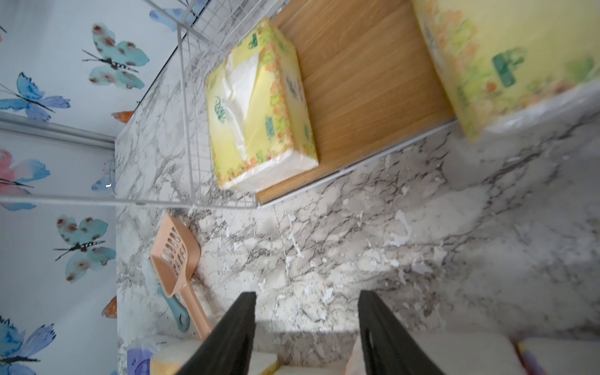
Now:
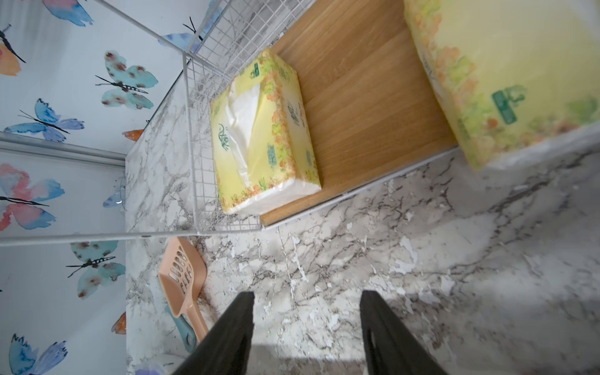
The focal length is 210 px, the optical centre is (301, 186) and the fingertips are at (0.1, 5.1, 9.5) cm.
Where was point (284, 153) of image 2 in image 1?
[282, 124]
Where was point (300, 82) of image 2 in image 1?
[299, 57]
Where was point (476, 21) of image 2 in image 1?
out of view
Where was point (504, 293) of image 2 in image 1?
[494, 261]
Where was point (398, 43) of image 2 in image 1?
[400, 17]
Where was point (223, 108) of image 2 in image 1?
[219, 81]
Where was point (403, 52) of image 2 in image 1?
[404, 25]
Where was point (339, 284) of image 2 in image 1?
[334, 259]
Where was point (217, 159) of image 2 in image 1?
[213, 133]
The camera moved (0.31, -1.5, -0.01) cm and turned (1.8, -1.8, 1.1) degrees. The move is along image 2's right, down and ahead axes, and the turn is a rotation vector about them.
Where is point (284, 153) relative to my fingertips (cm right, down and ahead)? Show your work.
Match in image 1: (282, 124)
Lens distortion: small, but non-square pixels can throw off triangulation
Depth by eye ≈ 16.4 cm
Right of the camera ≈ -1.3 cm
Down from the camera ≈ -2.4 cm
From the fingertips = (right, down, depth) − fingertips = (-1.3, -2.4, 16.4) − (0.1, 5.1, 9.5) = (-1.4, -7.5, 6.9) cm
If I closed now, would that point be between the fingertips? no
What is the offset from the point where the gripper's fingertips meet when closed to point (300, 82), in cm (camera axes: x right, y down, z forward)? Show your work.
Match in image 1: (299, 57)
Lens distortion: small, but non-square pixels can throw off triangulation
Depth by eye ≈ 22.3 cm
Right of the camera ≈ -0.1 cm
Down from the camera ≈ -10.4 cm
From the fingertips = (right, down, depth) − fingertips = (-0.1, -10.4, 22.3) − (0.1, 5.1, 9.5) = (-0.2, -15.5, 12.8) cm
If I closed now, would that point be between the fingertips? no
